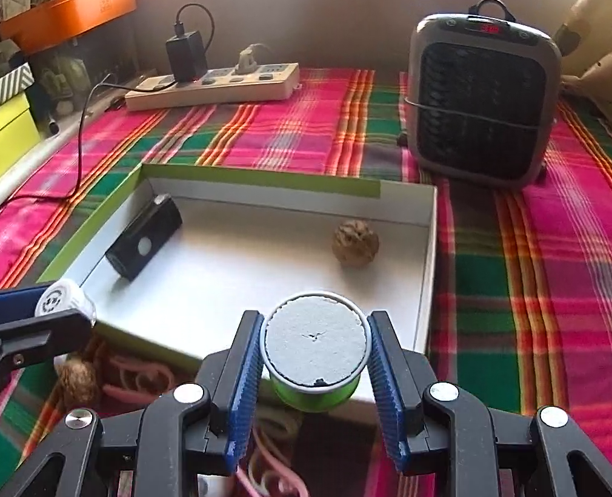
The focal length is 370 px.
The nearer to the camera, of the point at x=503, y=128 and the point at x=296, y=52, is the point at x=503, y=128.
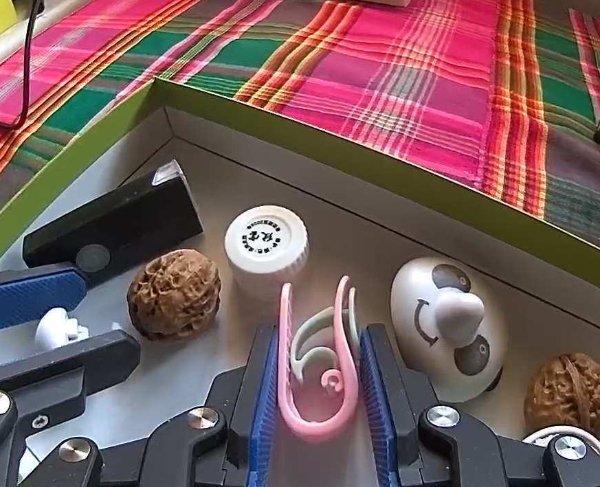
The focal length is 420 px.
The nearer to the camera, of the point at x=115, y=255 and the point at x=532, y=1, is the point at x=115, y=255.
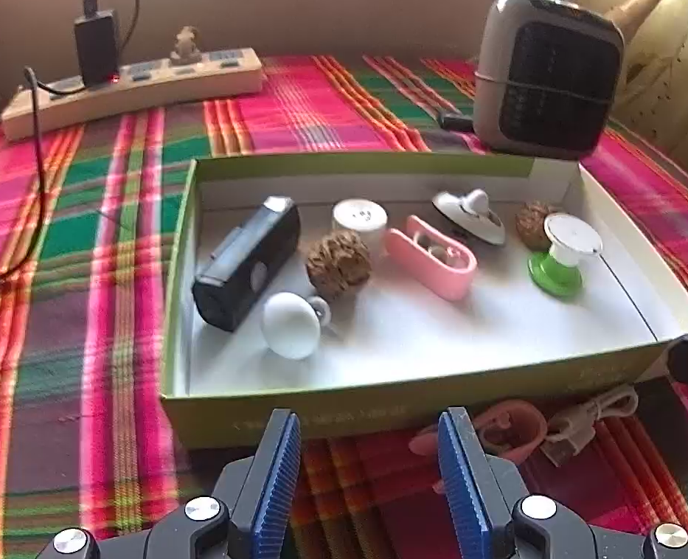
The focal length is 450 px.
The nearer to the camera, of the point at x=66, y=97 and the point at x=399, y=491, is the point at x=399, y=491.
